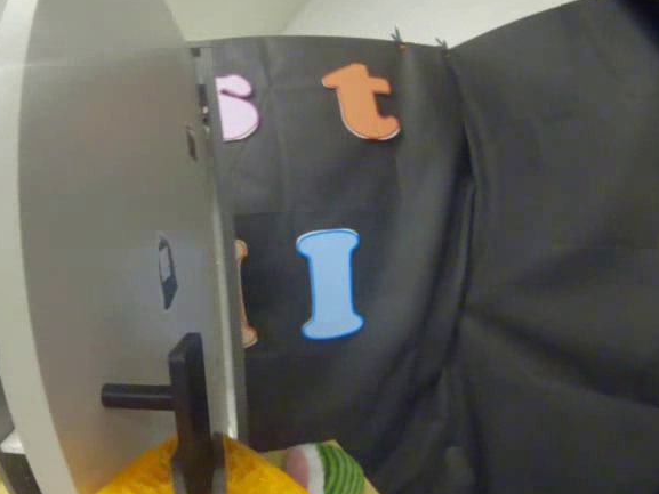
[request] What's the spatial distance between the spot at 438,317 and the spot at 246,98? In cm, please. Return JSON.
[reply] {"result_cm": 85.3}
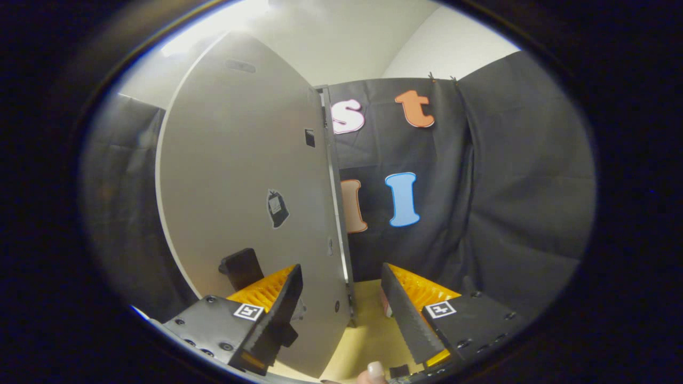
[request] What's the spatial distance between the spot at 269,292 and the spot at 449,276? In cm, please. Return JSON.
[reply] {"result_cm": 120.8}
